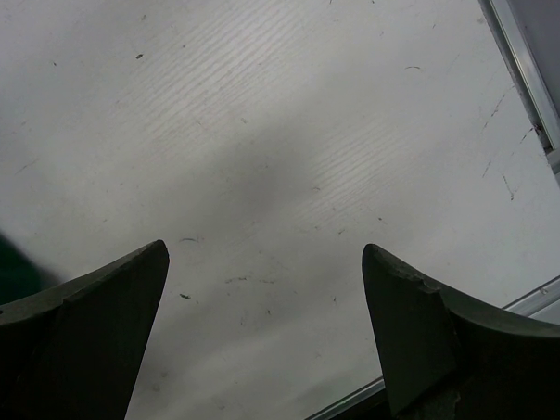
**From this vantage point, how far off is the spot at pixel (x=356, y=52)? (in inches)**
8.9

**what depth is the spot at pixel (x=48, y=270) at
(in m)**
0.258

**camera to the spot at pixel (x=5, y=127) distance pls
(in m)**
0.228

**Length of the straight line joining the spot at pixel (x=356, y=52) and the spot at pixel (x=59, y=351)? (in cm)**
21.9

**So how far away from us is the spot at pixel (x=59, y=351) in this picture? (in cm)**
7.7

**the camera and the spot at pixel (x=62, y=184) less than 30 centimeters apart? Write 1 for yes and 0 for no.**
1

